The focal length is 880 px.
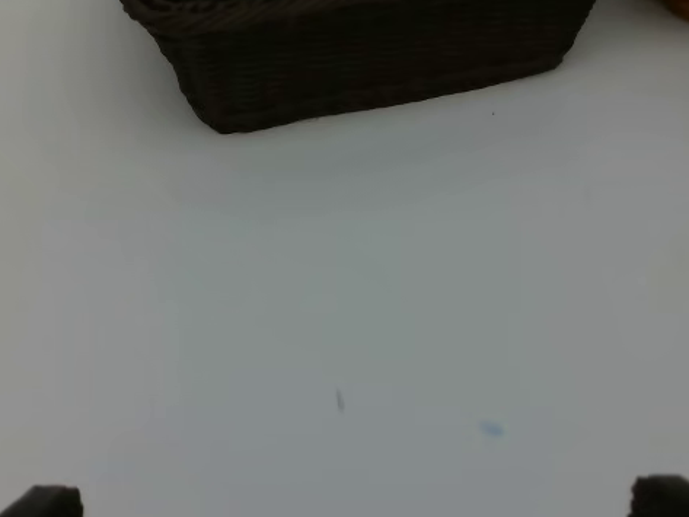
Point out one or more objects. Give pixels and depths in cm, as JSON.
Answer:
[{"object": "dark basket", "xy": [380, 58], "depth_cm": 49.4}]

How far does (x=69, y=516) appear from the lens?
4.44 inches

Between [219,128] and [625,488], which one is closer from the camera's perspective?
[625,488]

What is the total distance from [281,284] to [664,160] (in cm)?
22.5

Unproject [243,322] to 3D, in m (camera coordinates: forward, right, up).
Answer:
(0.417, -0.048, -0.030)

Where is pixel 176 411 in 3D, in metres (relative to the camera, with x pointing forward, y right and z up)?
(0.382, -0.073, -0.067)

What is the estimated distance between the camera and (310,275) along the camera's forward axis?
437 millimetres

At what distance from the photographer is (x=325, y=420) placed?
0.38m

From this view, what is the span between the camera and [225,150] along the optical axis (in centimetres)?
50.5

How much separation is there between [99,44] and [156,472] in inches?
12.74

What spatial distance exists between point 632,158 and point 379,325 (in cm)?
18.6

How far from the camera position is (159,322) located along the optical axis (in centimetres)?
41.8

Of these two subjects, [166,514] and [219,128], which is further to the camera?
[219,128]

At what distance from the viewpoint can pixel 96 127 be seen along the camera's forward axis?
52.1 centimetres

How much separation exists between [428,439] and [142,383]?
0.13 m

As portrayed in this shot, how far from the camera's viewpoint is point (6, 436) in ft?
1.23

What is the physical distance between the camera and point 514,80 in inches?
21.47
